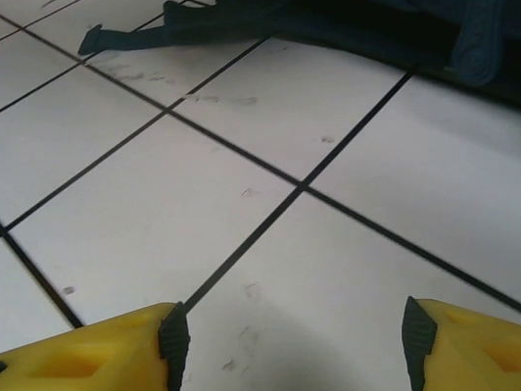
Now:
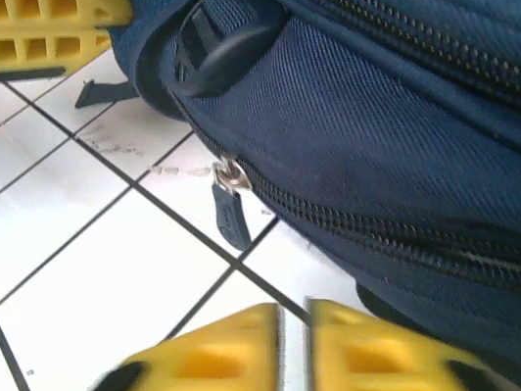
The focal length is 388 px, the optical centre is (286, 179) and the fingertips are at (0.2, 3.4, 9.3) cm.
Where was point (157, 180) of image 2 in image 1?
[194, 107]
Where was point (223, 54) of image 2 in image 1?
out of view
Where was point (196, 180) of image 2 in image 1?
[242, 109]
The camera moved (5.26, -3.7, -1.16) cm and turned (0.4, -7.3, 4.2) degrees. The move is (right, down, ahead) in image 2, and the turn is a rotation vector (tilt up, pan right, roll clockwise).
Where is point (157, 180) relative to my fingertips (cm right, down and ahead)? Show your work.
Match in image 1: (194, 107)
Lens distortion: small
Corrected for the turn = (194, 107) rotated by (-0.4, 7.3, -4.2) degrees = (240, 116)
Disparity in x = 240 - 157 = 83 px
Pixels from centre = 240 - 286 = -46 px
Depth = (focal length * move right - pixels from centre * move ahead) / disparity = (388 * 5.26 - (-46) * (-1.16)) / 83 = (2040.88 - 53.36) / 83 = 1987.52 / 83 = 23.9 cm
Right of the camera = (x - centre x) * depth / focal length = (157 - 286) * 23.9 / 388 = -7.9 cm
Down from the camera = (y - centre y) * depth / focal length = (180 - 179) * 23.9 / 388 = 0.1 cm
Offset = (right, down, depth) - fingertips = (-7.9, 0.1, 23.9) - (0.2, 3.4, 9.3) = (-8.1, -3.3, 14.6) cm
Between the fingers? no
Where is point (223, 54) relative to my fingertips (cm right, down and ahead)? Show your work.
Match in image 1: out of view, so can't triangulate
Estimated depth ~ 10.7 cm
Right of the camera = (x - centre x) * depth / focal length = (223 - 286) * 10.7 / 388 = -1.7 cm
Down from the camera = (y - centre y) * depth / focal length = (54 - 179) * 10.7 / 388 = -3.4 cm
Offset = (right, down, depth) - fingertips = (-1.7, -3.4, 10.7) - (0.2, 3.4, 9.3) = (-1.9, -6.8, 1.4) cm
Between the fingers? no
